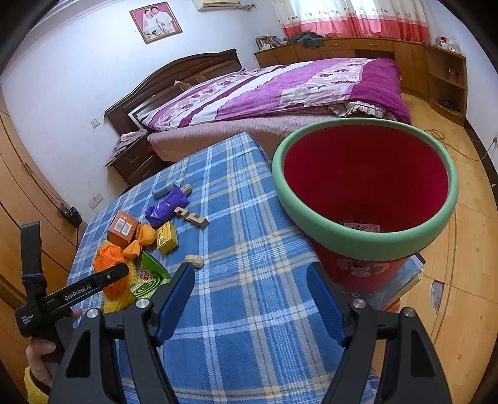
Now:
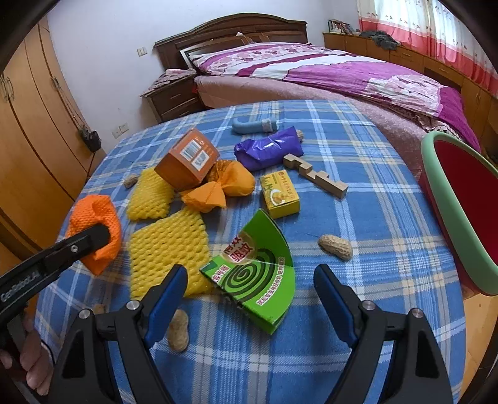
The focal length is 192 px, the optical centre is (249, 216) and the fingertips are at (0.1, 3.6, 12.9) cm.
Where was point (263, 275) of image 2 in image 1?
[154, 285]
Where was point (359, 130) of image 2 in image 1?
[238, 161]
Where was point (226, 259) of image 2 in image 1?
[140, 282]
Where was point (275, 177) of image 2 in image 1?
[163, 227]
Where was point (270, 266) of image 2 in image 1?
[160, 280]
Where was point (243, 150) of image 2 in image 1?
[148, 215]
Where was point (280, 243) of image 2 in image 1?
[159, 267]
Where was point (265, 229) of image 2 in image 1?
[150, 262]
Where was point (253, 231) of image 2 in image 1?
[146, 264]
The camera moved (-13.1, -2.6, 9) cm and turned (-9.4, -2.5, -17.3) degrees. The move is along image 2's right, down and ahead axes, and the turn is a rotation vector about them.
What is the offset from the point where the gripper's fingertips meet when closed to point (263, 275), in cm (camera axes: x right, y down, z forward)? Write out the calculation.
Same point in image 1: (154, 285)
Lens distortion: too large to triangulate
Depth by eye ≈ 12.3 cm
Right of the camera ≈ 0.9 cm
Down from the camera ≈ 4.0 cm
Offset = (right, down, depth) - fingertips = (0.9, 4.0, 12.3) - (0.1, 3.6, 12.9) = (0.8, 0.4, -0.6) cm
Between the fingers? yes
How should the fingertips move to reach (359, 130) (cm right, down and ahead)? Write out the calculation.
Same point in image 1: (238, 161)
Lens distortion: too large to triangulate
Depth by eye ≈ 23.0 cm
Right of the camera ≈ 16.2 cm
Down from the camera ≈ -12.7 cm
Offset = (right, down, depth) - fingertips = (16.2, -12.7, 23.0) - (0.1, 3.6, 12.9) = (16.1, -16.3, 10.1) cm
Between the fingers? no
